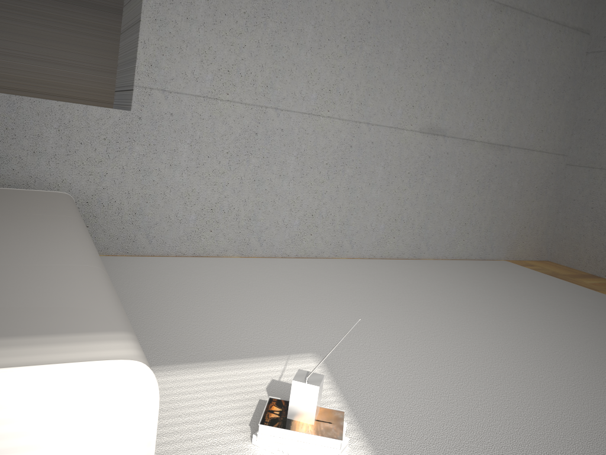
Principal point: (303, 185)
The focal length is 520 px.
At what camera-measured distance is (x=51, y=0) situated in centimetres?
683

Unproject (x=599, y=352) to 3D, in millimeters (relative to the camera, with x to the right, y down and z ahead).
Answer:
(1723, 966, 3037)

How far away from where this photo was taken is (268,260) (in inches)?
162

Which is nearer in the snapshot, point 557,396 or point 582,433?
point 582,433

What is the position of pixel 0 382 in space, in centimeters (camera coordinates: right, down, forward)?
(-53, 35, 92)

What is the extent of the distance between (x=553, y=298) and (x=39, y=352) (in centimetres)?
407

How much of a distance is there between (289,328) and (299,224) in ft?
5.38

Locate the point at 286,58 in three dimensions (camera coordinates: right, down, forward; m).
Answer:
(-0.13, -0.99, 4.06)

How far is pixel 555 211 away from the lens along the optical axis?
5.81m

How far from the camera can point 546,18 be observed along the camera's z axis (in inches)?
209

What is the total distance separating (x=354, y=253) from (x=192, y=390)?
2.79 m

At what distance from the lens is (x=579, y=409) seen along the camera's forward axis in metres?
2.26

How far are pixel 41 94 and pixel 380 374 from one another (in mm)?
6316

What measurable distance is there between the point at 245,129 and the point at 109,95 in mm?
4126

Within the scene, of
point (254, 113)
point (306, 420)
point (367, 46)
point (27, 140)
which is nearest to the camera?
point (306, 420)

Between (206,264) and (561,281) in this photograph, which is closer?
(206,264)

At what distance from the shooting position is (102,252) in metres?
3.63

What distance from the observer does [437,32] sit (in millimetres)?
4693

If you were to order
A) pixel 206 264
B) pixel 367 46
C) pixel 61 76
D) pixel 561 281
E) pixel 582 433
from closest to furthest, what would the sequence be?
pixel 582 433, pixel 206 264, pixel 367 46, pixel 561 281, pixel 61 76

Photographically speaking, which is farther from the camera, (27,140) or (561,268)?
(561,268)

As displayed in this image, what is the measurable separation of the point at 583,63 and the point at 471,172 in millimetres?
1904

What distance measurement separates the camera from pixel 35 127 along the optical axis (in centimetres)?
333

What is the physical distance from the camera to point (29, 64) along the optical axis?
22.4ft
